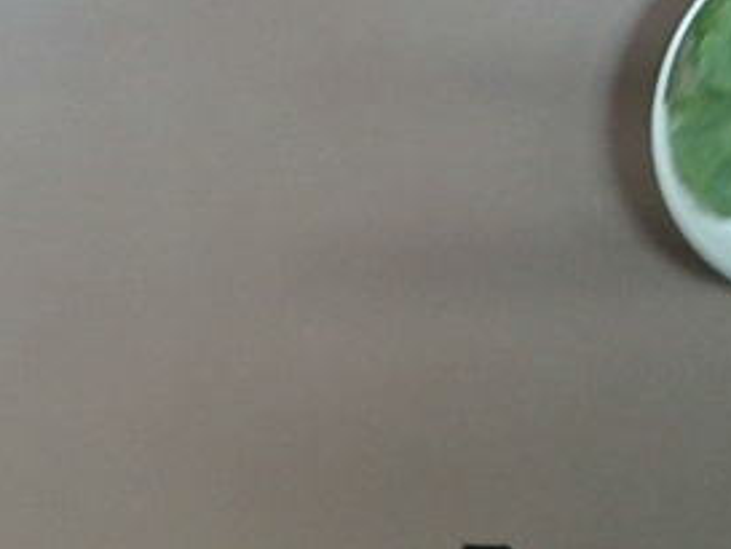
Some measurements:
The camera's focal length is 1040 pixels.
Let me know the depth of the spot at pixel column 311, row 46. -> That's 53.3 cm.
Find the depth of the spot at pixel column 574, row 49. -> The depth is 55.5 cm.
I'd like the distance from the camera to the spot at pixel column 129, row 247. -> The camera is 54.8 cm from the spot at pixel column 129, row 247.
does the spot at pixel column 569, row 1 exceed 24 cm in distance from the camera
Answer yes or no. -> Yes.
